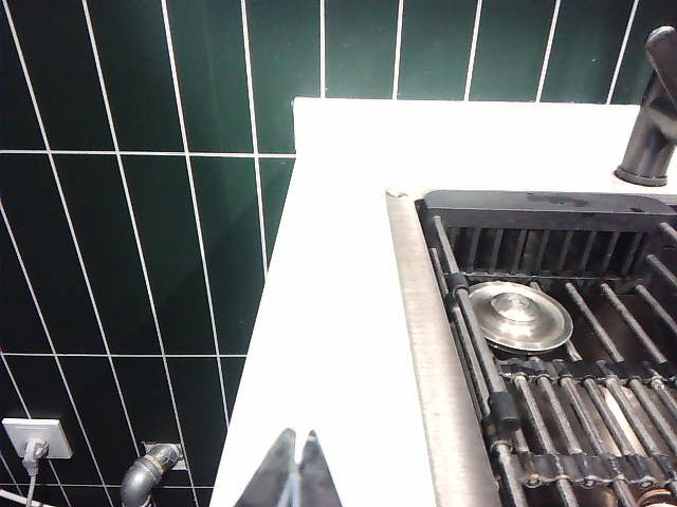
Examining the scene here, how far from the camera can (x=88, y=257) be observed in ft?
1.986

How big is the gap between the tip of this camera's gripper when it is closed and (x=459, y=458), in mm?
126

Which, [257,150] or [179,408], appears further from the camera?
[179,408]

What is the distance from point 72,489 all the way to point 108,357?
327mm

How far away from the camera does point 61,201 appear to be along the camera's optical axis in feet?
1.863

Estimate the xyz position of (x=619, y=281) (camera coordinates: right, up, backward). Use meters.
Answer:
(0.247, -0.024, -0.438)

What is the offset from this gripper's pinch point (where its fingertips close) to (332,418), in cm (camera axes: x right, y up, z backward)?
(0.3, -3.6, -12.1)

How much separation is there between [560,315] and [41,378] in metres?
0.707

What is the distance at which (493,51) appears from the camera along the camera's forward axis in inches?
19.58

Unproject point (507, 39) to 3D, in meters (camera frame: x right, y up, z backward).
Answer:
(0.163, 0.220, -0.492)

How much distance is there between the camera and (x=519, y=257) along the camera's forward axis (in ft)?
1.416

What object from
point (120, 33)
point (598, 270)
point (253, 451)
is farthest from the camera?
point (120, 33)

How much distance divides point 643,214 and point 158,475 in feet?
2.509

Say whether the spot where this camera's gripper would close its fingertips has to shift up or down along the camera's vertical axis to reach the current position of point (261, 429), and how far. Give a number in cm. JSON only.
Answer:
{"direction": "down", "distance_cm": 3.8}

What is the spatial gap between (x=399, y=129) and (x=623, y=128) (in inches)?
9.61

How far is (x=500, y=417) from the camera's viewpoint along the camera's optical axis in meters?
0.229

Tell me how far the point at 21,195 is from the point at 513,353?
1.847 ft

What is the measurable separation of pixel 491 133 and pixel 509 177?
2.69 inches

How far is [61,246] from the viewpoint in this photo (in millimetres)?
597

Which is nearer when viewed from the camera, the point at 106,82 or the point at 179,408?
the point at 106,82

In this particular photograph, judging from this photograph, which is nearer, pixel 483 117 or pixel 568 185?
pixel 568 185

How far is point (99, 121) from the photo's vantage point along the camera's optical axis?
52.3 cm

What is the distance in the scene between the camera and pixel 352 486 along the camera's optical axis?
0.188 m

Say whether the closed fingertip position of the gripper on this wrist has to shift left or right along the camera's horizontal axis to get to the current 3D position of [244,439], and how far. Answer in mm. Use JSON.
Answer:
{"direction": "left", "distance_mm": 35}

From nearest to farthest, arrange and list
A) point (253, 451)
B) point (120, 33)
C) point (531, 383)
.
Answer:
1. point (253, 451)
2. point (531, 383)
3. point (120, 33)

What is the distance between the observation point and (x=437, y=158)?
52.6 cm

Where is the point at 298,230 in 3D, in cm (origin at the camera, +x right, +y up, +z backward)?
(-3.8, 1.9, -37.3)
